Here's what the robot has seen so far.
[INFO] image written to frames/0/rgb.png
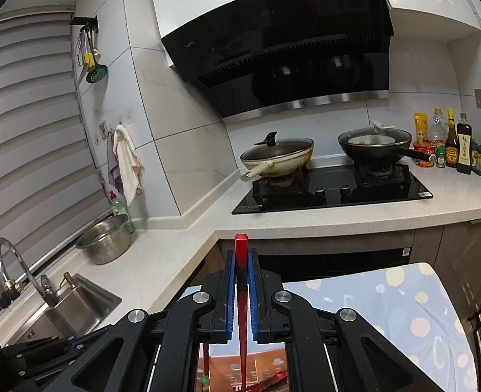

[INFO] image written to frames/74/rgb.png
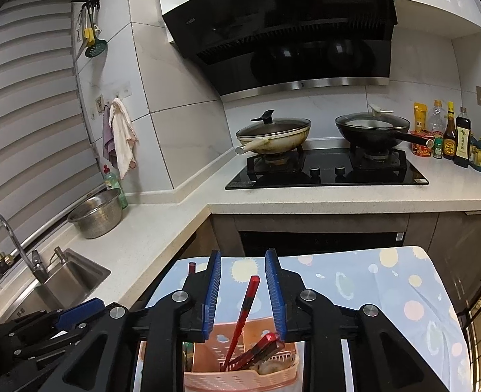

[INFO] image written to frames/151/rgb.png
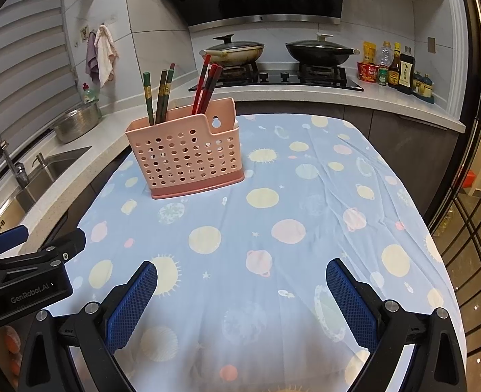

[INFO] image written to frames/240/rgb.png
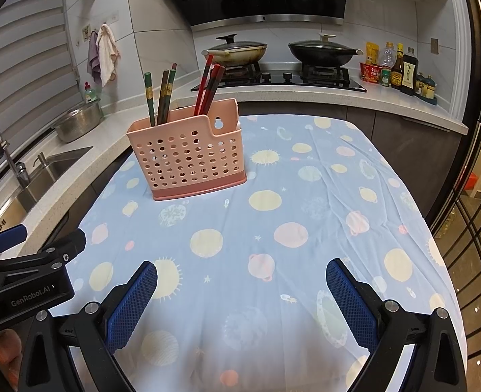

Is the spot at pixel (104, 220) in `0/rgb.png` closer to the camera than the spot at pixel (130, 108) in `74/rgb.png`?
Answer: No
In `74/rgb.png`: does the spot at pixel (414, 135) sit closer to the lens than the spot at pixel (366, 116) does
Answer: Yes
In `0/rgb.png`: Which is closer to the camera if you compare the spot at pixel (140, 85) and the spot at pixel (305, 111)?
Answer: The spot at pixel (140, 85)
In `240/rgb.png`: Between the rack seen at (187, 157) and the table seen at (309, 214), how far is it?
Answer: 8.4 in
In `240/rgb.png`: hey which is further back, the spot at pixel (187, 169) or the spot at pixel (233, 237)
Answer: The spot at pixel (187, 169)
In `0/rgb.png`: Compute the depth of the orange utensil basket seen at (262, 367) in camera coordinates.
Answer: 8.4 in
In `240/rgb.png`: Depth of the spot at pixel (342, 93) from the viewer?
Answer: 25.0 in
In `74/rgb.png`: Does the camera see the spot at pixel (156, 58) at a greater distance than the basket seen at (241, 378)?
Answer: Yes
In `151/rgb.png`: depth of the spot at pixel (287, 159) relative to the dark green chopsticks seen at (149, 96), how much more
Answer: 7.6 in
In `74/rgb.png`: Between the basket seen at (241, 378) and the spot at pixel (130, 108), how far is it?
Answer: 33.1 in
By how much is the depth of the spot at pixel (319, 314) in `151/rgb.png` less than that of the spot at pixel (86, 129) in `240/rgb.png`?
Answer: 19.3 in
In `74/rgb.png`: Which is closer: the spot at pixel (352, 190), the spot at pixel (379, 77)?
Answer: The spot at pixel (352, 190)
